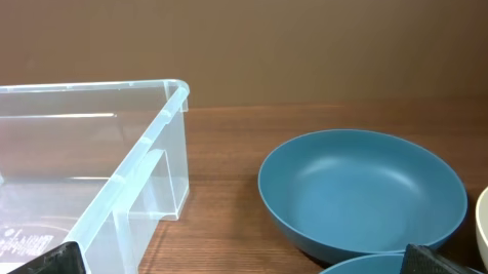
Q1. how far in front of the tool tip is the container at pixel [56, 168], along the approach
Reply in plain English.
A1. The axial distance from the jaws to the container at pixel [56, 168] is 0.314 meters.

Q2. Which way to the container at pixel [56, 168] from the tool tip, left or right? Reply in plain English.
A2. Horizontally, the container at pixel [56, 168] is offset from the gripper to the left.

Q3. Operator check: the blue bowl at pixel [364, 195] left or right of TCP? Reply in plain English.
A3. Aligning the TCP with the blue bowl at pixel [364, 195] requires a shift to the right.

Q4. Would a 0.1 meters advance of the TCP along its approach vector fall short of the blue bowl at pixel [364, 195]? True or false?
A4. True.

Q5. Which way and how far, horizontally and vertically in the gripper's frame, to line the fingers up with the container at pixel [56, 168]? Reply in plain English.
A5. The in-plane displacement from the gripper axis to the container at pixel [56, 168] amounts to 0.264 meters to the left and 0.152 meters down.

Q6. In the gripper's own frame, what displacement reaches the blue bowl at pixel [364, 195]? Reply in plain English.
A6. In the end effector's own frame, reaching the blue bowl at pixel [364, 195] takes a move of 0.129 meters to the right, 0.150 meters down and 0.252 meters forward.

